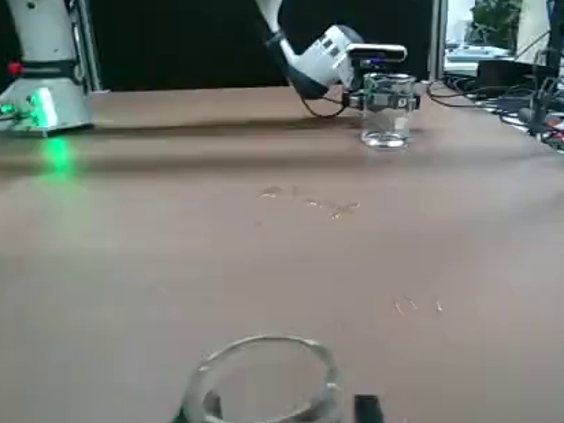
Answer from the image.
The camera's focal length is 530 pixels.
**Question:** How far away from the viewer does point (368, 74) sit in meters?
**Answer:** 0.967 m.

**Question:** Figure out the depth difference between point (508, 193) and the closer point (485, 248)
[meters]
**Answer:** 0.159 m.

**Question:** What's the camera depth reading for point (381, 321) in meters?
**Answer:** 0.411 m.

**Question:** Please tell me the depth of point (270, 140) as seen from the camera. [meters]
**Answer:** 1.052 m.

**Question:** Report the depth value at point (37, 366). [meters]
**Answer:** 0.379 m.

**Question:** Tell me how far into the scene point (85, 375) sits, measured from the camera. [meters]
**Answer:** 0.366 m.

**Question:** Compute the norm of the vector from point (508, 193) to point (485, 248). [meters]
**Answer:** 0.194 m.

